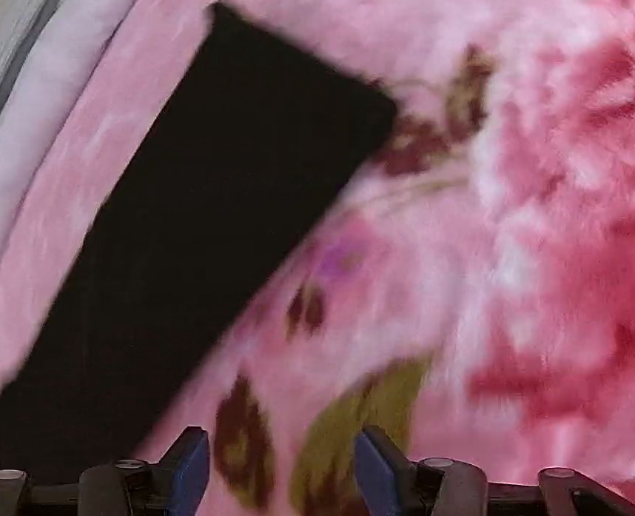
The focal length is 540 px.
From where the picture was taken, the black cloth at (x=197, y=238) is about 11.8in away.
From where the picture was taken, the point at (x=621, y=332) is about 5.5in away.
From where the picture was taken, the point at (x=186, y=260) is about 11.8in away.
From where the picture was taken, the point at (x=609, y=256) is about 5.8in away.
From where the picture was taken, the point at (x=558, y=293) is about 6.1in away.
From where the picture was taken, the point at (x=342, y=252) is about 9.0in away.
